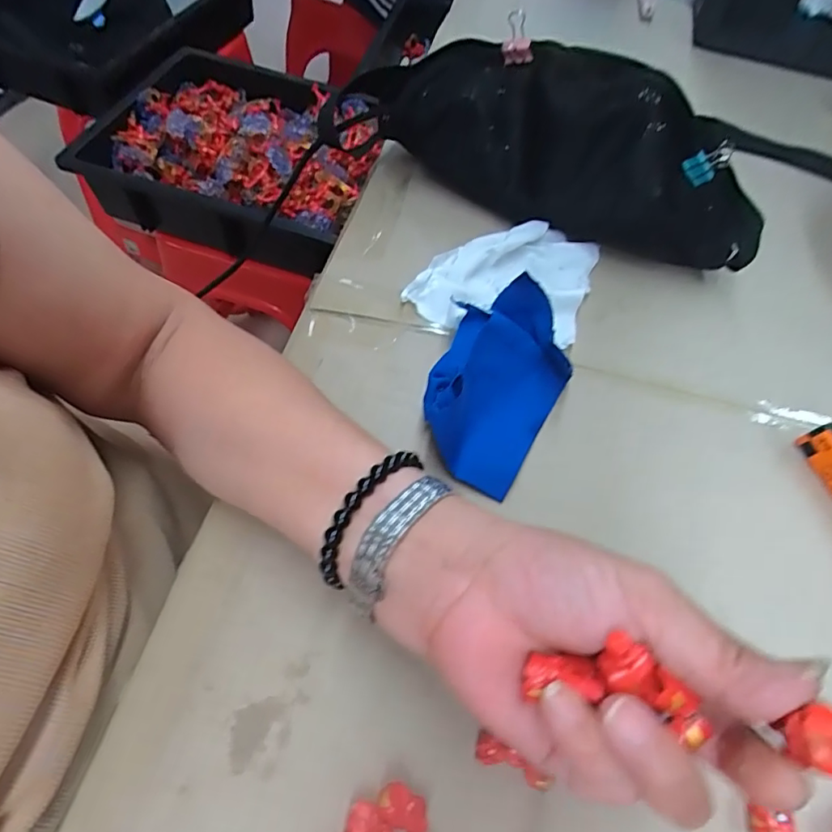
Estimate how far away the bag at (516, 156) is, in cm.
37.7
